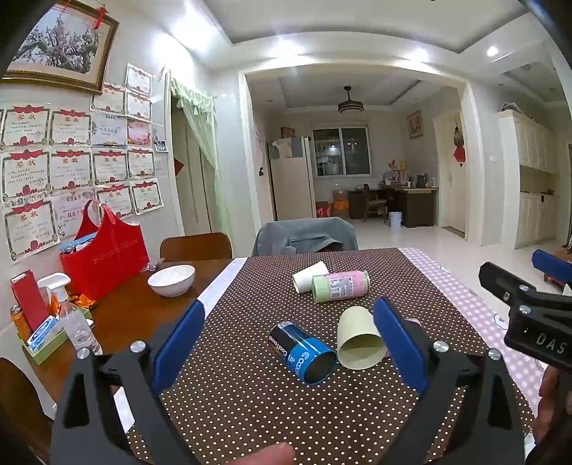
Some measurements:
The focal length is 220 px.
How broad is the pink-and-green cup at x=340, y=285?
My estimate is 6.4 cm.
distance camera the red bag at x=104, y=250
Approximately 63.3 cm.
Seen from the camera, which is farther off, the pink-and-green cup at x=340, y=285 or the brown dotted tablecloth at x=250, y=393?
The pink-and-green cup lies farther out.
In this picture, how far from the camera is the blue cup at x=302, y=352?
Around 28.7 cm.
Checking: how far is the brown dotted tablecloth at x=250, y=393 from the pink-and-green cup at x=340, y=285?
Close to 30.7 cm.
